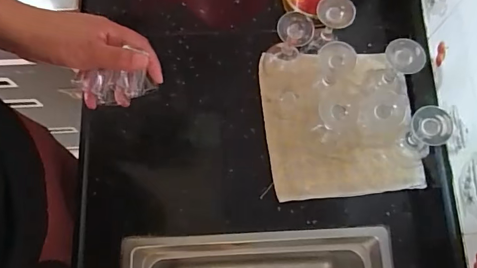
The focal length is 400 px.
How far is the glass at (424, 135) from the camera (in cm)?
54.7
